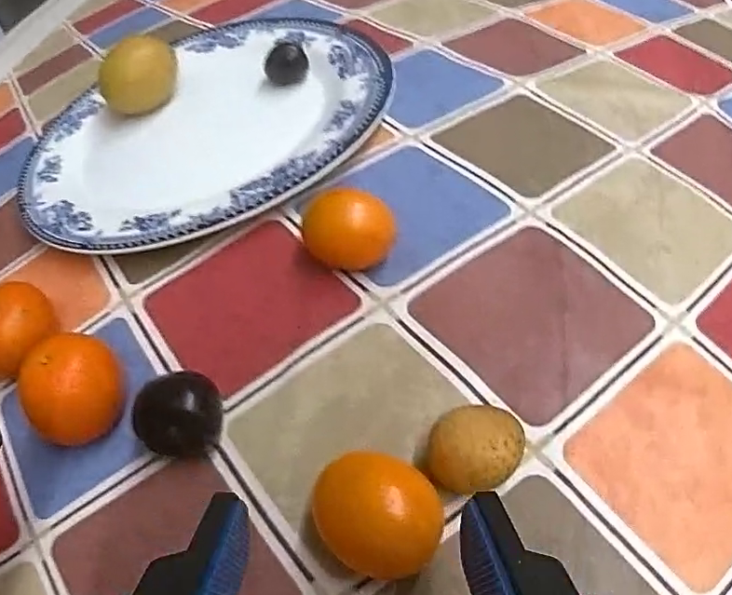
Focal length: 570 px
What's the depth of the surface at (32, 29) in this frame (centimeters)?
52.6
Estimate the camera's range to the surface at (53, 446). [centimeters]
18.5
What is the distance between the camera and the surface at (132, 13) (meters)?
0.468
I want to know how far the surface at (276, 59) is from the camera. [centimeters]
30.0
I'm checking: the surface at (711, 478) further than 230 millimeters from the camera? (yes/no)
No
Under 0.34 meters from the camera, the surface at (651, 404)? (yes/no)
Yes
